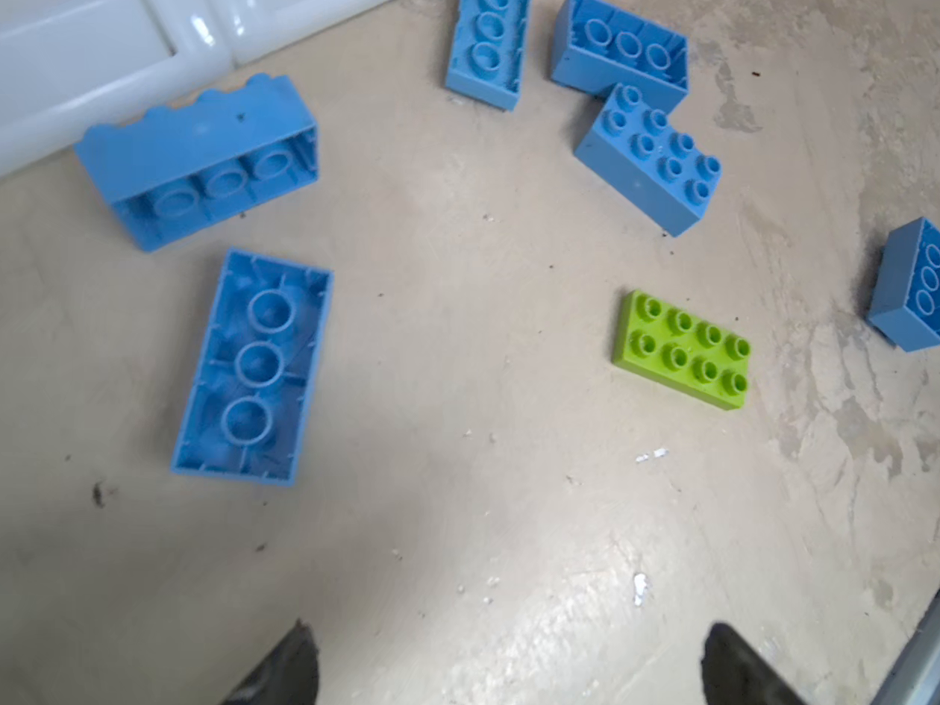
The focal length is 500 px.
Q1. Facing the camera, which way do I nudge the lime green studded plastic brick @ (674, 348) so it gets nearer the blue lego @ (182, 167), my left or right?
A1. right

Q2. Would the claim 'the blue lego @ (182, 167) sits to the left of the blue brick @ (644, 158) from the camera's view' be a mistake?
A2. no

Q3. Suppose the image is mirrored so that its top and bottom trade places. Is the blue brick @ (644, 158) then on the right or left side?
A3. right

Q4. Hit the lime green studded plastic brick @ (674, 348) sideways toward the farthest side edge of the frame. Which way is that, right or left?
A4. left

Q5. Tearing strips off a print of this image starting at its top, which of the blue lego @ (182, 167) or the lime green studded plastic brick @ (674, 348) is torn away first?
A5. the blue lego

